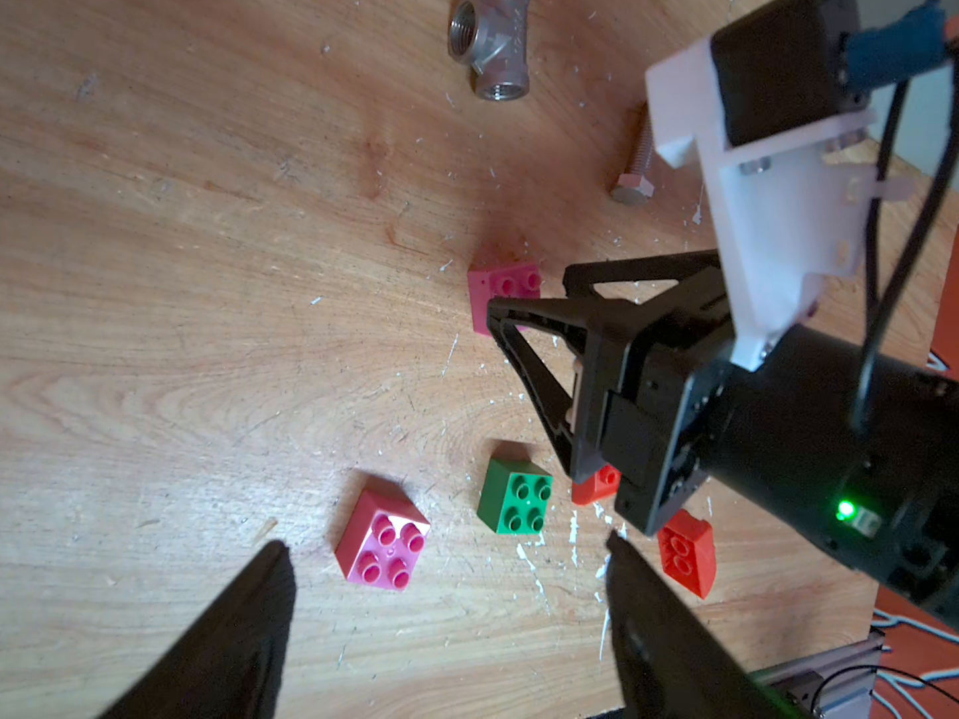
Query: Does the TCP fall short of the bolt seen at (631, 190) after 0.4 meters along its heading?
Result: no
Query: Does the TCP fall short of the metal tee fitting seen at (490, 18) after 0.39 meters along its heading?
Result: no
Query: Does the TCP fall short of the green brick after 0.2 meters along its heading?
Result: no
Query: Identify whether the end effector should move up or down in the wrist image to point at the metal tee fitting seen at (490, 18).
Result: up
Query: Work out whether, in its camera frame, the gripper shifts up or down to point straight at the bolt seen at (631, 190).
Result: up
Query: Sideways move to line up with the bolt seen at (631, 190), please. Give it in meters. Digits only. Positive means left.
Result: -0.112
